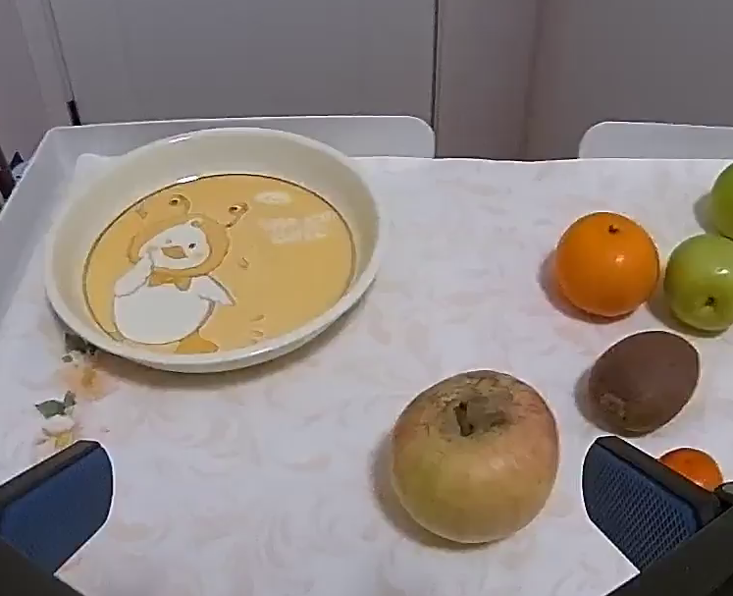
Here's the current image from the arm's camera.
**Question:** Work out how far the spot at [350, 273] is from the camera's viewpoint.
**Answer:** Approximately 418 mm.

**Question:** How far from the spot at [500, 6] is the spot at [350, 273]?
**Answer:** Approximately 1048 mm.

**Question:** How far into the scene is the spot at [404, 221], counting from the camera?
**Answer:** Approximately 459 mm.

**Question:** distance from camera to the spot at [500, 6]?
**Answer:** Approximately 1283 mm.

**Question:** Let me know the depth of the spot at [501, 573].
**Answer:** Approximately 300 mm.

